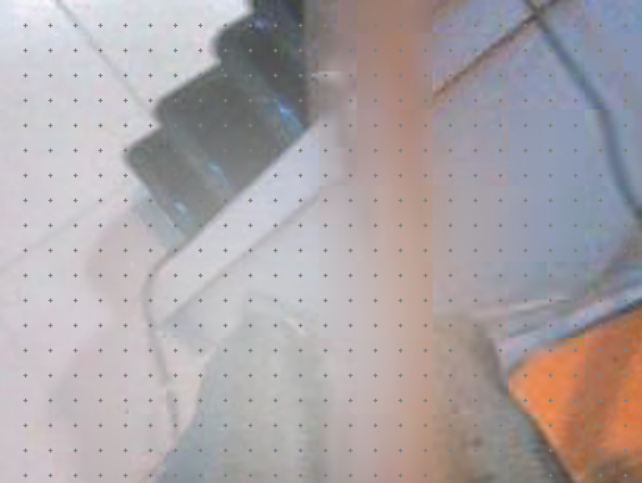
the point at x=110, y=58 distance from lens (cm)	99.8
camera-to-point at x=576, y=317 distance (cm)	57.4
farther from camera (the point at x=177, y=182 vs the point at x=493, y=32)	point at x=177, y=182
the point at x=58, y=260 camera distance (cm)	88.8
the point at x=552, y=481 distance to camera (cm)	6.8
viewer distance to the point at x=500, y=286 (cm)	62.0
